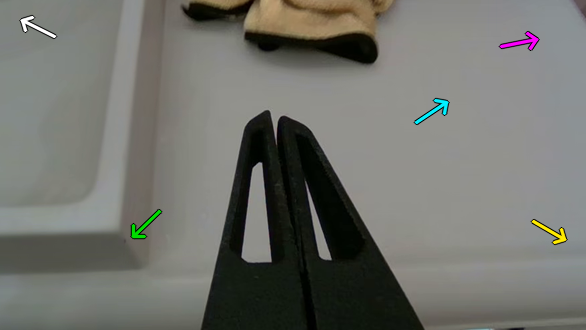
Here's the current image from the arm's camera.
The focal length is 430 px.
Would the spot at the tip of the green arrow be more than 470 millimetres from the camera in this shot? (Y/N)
N
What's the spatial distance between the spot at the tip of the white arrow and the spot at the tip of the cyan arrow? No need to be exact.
382 millimetres
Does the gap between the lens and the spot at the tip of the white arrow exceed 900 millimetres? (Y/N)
N
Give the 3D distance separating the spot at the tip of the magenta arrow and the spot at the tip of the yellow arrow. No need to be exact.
183 millimetres
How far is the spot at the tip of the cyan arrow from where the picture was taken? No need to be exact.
342 millimetres
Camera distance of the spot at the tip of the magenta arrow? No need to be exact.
386 millimetres
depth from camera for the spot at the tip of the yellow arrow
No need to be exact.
297 millimetres
